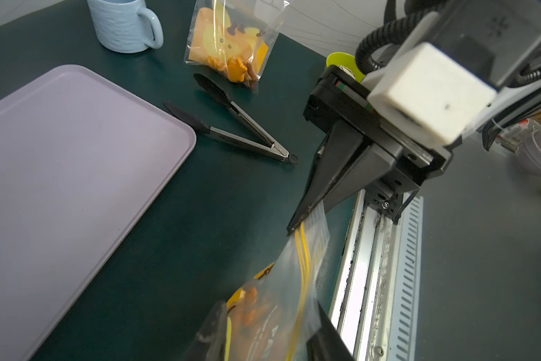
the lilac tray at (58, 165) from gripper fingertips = 38.3cm
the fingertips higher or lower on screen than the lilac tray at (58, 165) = lower
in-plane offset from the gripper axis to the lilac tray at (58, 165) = 29.5cm to the left, 4.0cm down
